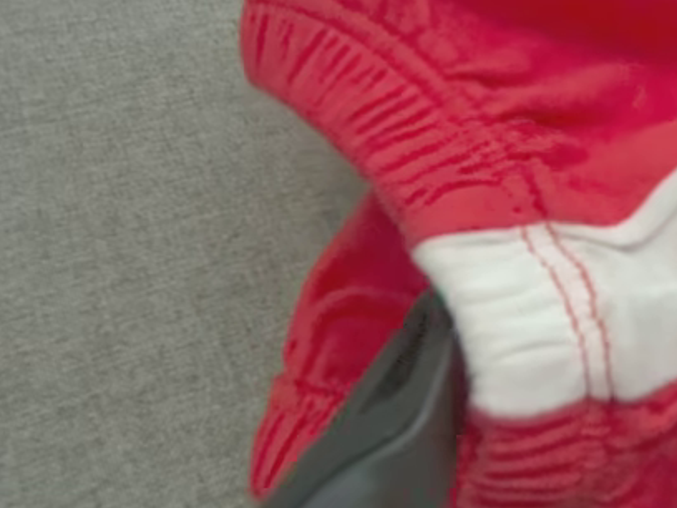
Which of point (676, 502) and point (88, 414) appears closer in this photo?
point (676, 502)

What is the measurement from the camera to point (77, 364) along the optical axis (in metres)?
0.16

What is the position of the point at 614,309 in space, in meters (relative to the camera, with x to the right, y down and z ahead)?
(0.031, 0.006, 0.089)

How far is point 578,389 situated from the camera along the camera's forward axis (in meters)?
0.09

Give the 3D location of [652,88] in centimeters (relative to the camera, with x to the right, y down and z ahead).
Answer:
(4.4, -2.4, 11.1)

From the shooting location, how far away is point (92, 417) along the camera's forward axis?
0.15 metres

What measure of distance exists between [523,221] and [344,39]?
0.117 feet

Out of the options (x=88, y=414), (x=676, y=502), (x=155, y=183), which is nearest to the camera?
(x=676, y=502)

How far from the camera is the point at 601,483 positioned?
94 millimetres

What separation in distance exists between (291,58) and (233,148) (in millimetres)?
77

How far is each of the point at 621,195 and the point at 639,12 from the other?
3.2 centimetres

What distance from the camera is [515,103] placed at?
0.10 metres

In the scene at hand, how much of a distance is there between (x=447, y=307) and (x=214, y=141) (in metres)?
0.11

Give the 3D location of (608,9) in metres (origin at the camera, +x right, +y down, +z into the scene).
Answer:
(0.037, -0.035, 0.111)

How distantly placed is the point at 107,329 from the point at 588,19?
10.2cm

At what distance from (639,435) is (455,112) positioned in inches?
1.81

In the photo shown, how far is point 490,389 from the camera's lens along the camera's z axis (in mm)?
88

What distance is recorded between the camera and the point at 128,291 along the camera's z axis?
0.556 feet

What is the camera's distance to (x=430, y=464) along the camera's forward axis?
0.274 ft

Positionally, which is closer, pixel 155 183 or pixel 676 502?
pixel 676 502

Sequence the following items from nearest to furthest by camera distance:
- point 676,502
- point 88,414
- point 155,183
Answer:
point 676,502 < point 88,414 < point 155,183

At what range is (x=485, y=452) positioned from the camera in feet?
0.30
